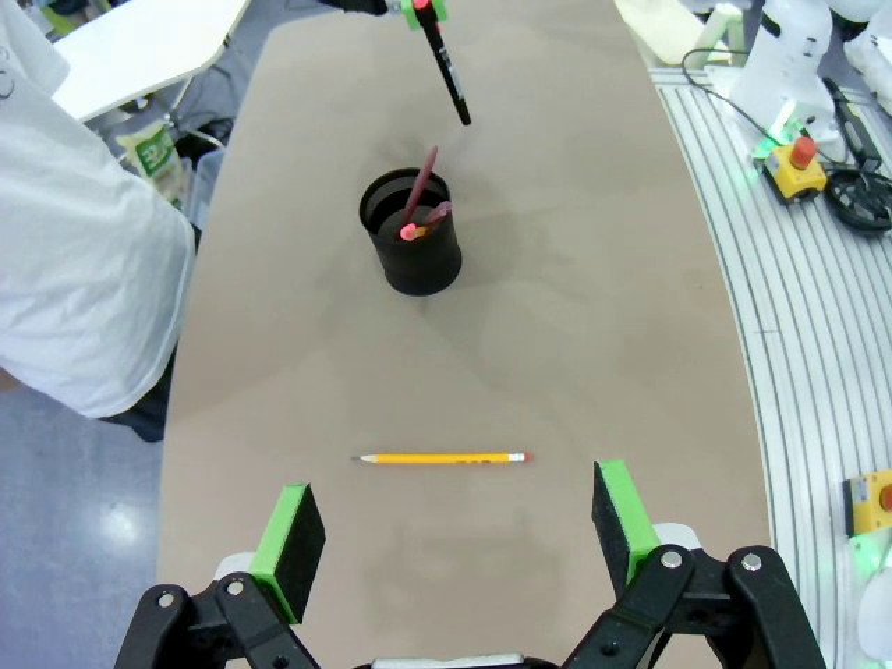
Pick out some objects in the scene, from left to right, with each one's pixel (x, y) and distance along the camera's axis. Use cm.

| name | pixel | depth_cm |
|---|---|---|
| white table | [138, 48] | 84.4 |
| green plastic bag | [152, 152] | 149.3 |
| black pen cup | [427, 265] | 46.2 |
| yellow emergency stop box | [792, 183] | 60.8 |

